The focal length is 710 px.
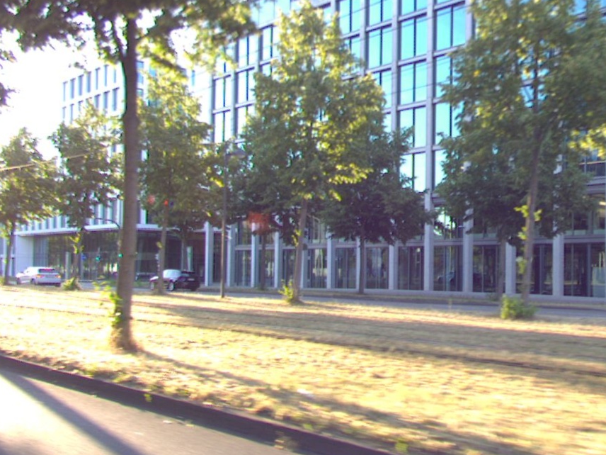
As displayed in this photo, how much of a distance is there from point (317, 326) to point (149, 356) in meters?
5.71

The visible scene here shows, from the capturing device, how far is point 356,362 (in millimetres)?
10199

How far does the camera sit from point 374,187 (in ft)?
133

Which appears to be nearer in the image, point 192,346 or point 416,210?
point 192,346

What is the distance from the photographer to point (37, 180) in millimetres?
50556

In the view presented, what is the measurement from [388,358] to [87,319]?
34.5ft

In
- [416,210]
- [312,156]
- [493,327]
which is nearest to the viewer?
[493,327]

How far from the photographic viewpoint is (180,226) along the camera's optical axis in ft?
188

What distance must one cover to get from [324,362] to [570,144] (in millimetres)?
11907

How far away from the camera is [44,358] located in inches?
403

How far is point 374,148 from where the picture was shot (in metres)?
40.6

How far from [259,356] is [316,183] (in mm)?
15082

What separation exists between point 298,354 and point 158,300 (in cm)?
1980

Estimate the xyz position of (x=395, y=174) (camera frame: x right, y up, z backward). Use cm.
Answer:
(532, 296, -4036)

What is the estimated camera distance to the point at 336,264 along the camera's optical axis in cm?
6291

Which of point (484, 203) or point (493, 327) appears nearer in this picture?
point (493, 327)

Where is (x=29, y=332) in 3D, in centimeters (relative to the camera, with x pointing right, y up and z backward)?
(-516, -199, -1480)

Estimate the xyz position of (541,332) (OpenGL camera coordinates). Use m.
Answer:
(5.23, -2.26, -14.89)

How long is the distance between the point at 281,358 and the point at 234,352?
1.11m

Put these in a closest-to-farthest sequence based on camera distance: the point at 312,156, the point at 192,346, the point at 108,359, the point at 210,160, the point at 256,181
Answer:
the point at 108,359 → the point at 192,346 → the point at 312,156 → the point at 210,160 → the point at 256,181

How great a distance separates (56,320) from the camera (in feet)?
60.9

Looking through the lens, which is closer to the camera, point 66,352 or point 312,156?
point 66,352

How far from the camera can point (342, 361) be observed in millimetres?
10419
